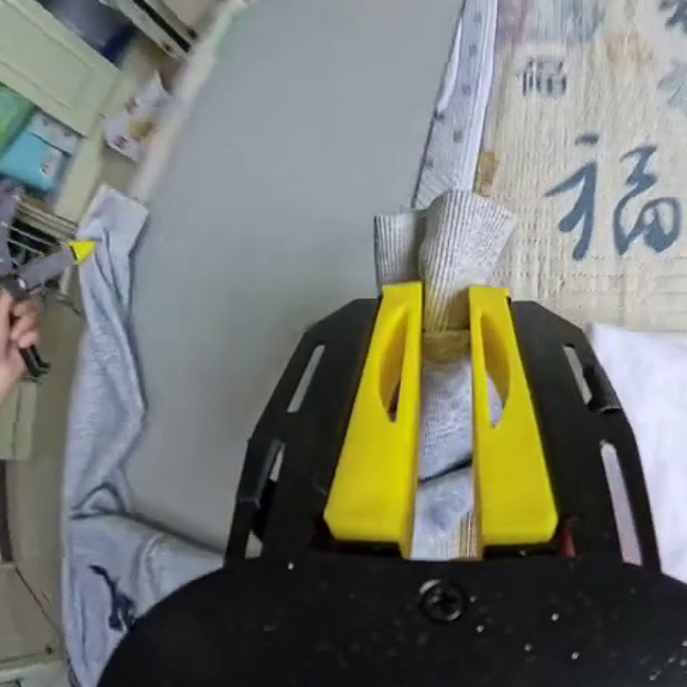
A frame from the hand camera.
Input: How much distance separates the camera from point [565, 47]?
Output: roughly 27.5 cm
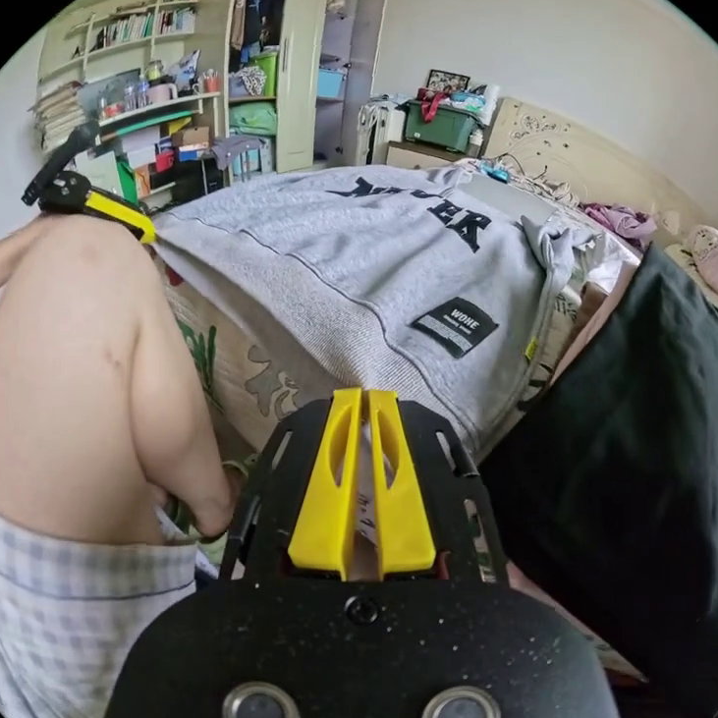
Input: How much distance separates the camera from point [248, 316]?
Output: roughly 24.8 cm
